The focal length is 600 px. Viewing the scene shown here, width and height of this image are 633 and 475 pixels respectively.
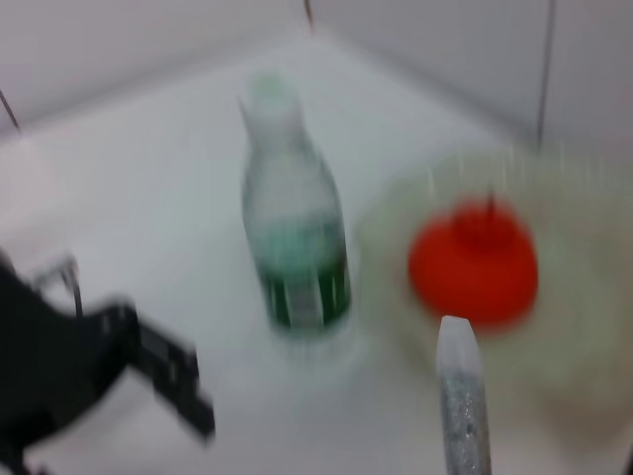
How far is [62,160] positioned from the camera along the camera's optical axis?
0.660m

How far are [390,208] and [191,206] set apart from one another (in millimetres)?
208

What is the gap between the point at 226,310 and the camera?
1.505 feet

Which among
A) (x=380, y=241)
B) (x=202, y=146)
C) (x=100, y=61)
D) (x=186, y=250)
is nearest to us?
(x=380, y=241)

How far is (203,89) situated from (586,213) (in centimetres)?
48.3

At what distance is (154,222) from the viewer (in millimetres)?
555

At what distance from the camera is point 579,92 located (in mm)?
504

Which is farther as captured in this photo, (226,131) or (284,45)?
(284,45)

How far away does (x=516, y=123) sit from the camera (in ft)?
1.912

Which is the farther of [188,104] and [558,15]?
[188,104]

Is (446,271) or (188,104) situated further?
(188,104)

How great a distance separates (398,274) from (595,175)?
6.34 inches

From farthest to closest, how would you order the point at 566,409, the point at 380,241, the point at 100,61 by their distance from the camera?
the point at 100,61 → the point at 380,241 → the point at 566,409

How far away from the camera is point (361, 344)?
413mm

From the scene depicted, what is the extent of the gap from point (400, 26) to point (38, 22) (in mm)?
432

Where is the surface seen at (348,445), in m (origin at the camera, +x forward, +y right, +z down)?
(0.355, 0.015, 0.122)

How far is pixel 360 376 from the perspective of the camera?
39.2 cm

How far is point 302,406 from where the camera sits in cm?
38.1

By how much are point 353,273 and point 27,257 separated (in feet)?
0.976

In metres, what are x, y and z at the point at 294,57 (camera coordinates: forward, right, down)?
(0.772, -0.037, -0.233)

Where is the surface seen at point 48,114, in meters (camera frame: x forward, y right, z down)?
(0.771, -0.349, -0.159)

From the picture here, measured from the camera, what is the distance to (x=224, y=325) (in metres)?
0.447

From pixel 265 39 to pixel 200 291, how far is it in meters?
0.475
